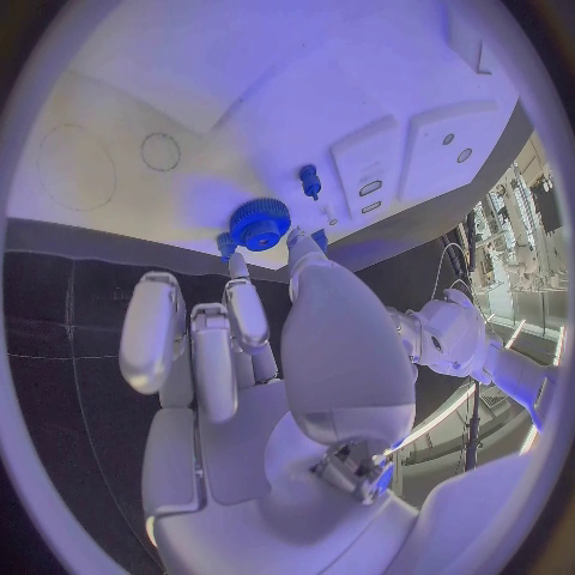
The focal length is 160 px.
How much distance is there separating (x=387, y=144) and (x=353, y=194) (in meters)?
0.05

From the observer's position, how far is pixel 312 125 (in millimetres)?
77

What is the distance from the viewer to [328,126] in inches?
3.08

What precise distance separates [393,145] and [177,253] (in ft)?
0.76

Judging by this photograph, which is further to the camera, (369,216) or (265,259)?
(265,259)

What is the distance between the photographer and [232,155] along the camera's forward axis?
0.276 feet

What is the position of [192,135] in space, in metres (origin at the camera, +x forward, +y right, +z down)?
(0.063, -0.048, -0.065)

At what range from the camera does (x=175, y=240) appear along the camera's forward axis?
0.463 ft

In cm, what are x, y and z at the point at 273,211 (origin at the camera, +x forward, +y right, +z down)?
(13.3, -0.7, -5.2)

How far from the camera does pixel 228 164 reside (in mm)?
90

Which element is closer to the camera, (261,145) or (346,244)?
(261,145)

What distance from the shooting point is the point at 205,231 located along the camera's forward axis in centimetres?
14.7

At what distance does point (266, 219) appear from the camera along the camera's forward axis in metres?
0.14

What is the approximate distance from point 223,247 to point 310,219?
102 millimetres

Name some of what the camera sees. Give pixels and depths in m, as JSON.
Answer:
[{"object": "gear", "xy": [258, 222], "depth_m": 0.136}]

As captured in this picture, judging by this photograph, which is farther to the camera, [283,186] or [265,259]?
[265,259]

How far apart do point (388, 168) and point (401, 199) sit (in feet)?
0.22

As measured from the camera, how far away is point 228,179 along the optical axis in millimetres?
100
